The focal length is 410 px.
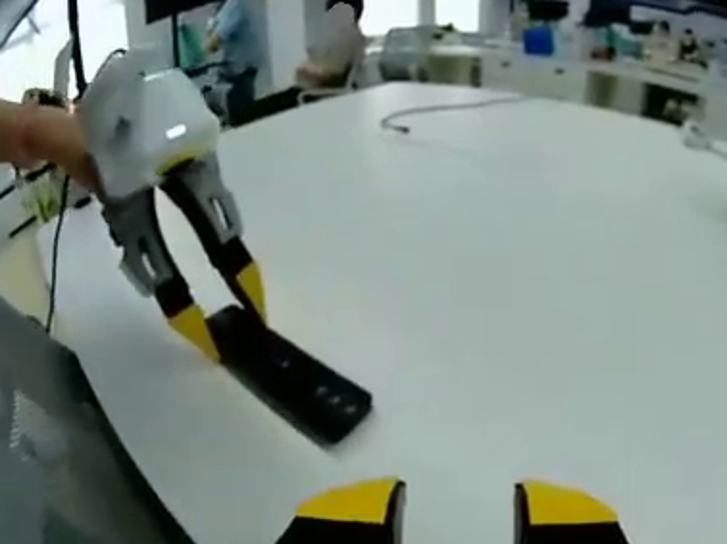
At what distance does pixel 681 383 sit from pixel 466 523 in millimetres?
170

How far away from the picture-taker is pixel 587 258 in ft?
1.068

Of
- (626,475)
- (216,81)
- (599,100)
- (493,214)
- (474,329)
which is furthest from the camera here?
(599,100)

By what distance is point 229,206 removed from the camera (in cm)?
26.6

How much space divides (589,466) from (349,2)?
7.591 ft

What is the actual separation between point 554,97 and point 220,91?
2094 mm

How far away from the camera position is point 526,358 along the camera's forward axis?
24.4 cm

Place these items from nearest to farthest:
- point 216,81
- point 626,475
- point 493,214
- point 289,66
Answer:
point 626,475 < point 493,214 < point 216,81 < point 289,66

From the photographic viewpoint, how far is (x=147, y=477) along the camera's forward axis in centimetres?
20.2

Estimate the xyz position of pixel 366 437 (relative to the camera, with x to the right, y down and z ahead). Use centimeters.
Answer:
(-0.1, 9.2, 21.5)

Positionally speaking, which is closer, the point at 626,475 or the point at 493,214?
the point at 626,475

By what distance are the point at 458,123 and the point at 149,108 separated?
67.0 centimetres

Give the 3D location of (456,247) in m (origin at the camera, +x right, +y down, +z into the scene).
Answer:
(0.085, -0.023, 0.365)

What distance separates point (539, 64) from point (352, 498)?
283.6cm

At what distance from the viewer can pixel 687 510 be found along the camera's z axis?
13.1 cm

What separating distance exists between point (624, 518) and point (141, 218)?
0.318 meters

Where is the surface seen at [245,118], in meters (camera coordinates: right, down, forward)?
(-0.757, -0.924, 2.298)

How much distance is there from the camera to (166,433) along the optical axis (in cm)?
22.9

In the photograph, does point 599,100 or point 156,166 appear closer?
point 156,166

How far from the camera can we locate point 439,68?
2.871 meters

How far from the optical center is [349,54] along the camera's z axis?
204.5cm

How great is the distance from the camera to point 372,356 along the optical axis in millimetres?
267

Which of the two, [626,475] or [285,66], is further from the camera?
[285,66]
